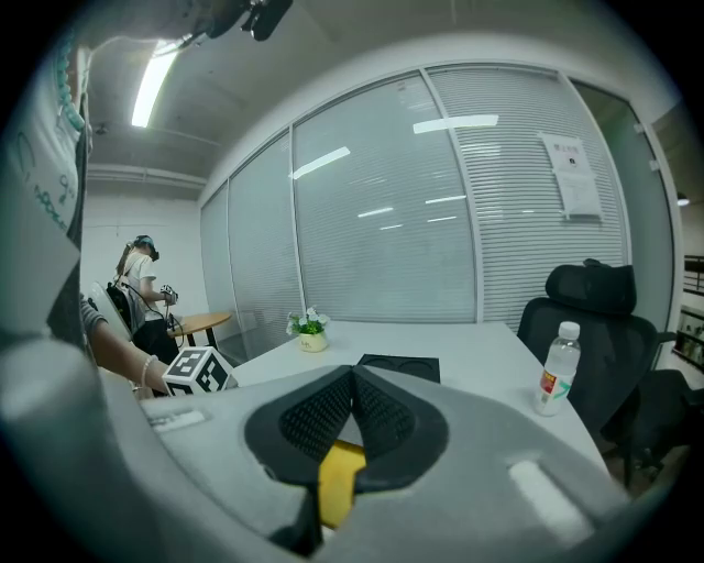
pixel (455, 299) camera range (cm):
79
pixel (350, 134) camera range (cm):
92
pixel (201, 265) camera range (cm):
221
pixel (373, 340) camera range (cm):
72
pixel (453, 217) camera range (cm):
75
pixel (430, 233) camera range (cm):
81
